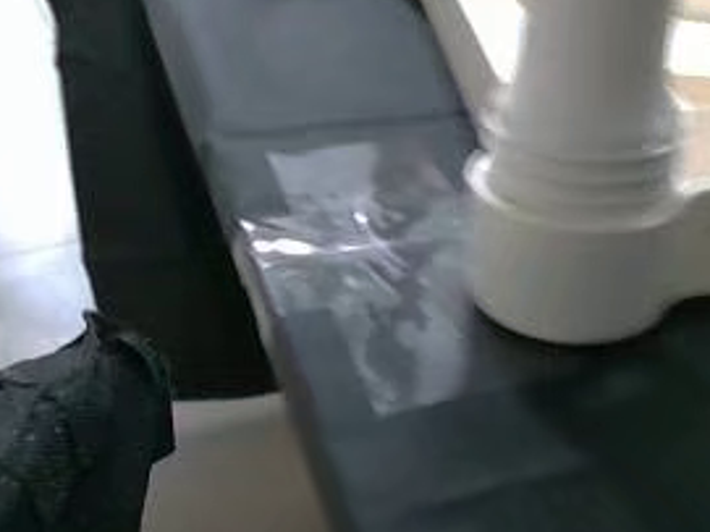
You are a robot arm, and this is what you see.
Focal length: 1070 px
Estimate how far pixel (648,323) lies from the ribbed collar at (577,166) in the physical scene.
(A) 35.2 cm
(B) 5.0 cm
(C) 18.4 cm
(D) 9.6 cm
B
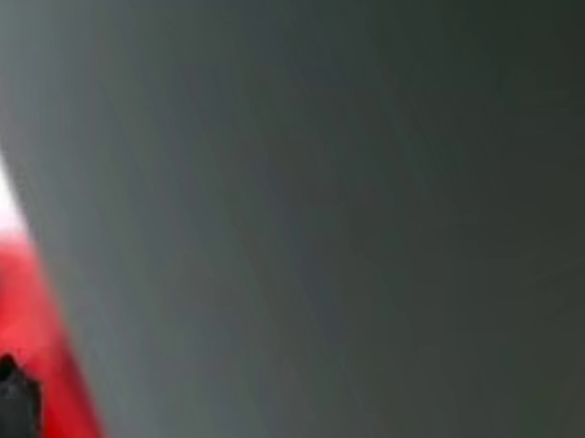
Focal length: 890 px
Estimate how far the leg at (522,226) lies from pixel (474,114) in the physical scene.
0.4 cm.
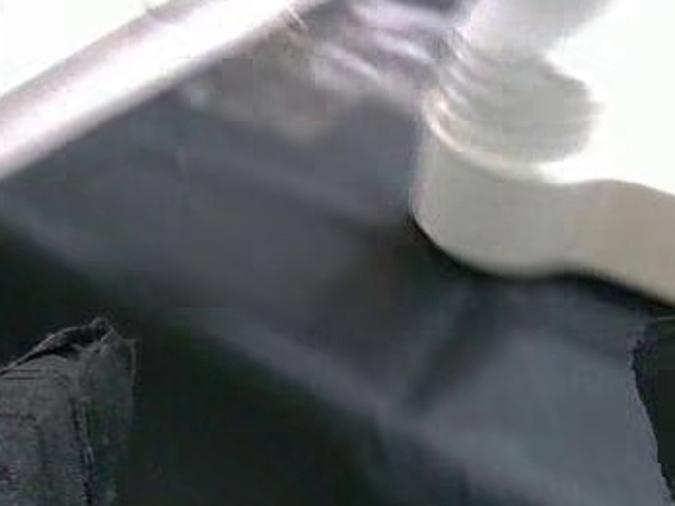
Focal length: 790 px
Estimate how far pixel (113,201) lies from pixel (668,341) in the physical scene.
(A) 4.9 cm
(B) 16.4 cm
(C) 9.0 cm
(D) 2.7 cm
B
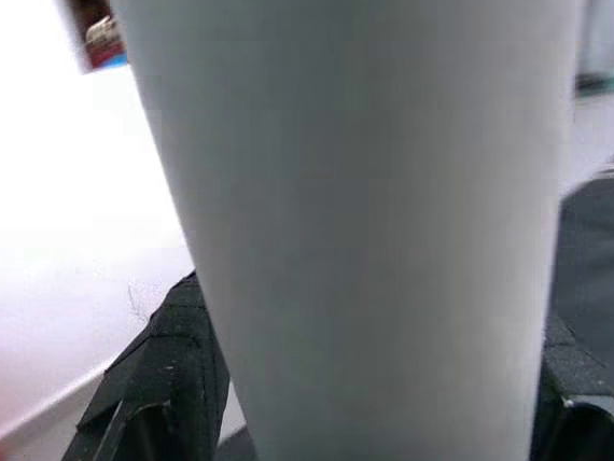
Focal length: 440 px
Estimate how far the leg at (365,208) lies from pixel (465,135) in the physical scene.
1.1 cm.
